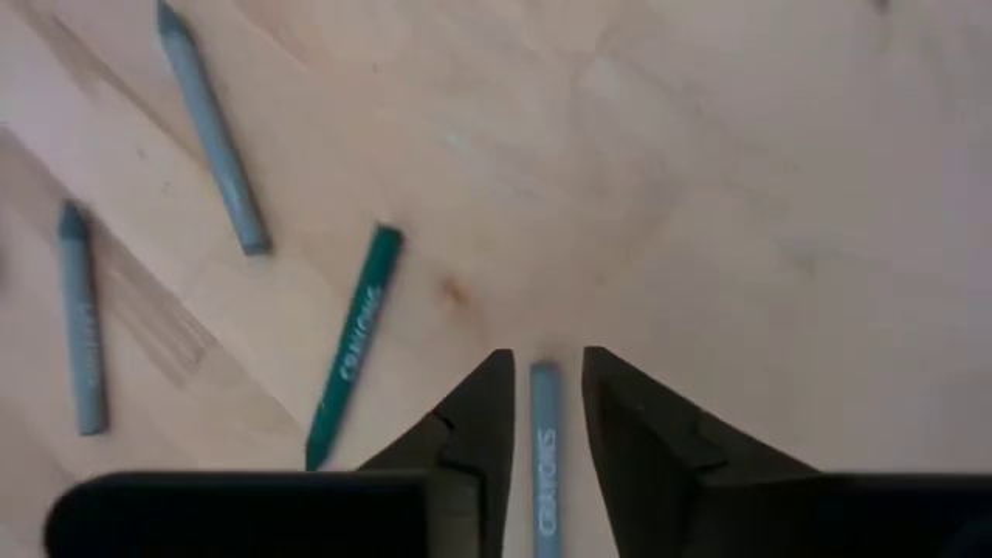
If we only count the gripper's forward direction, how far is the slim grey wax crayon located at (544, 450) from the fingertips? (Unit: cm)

2.7

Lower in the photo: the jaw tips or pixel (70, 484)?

pixel (70, 484)

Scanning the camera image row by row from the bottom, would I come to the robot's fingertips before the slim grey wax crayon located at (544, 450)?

no

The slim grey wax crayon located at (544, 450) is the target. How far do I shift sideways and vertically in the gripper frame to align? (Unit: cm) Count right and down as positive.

(0.3, 4.4)

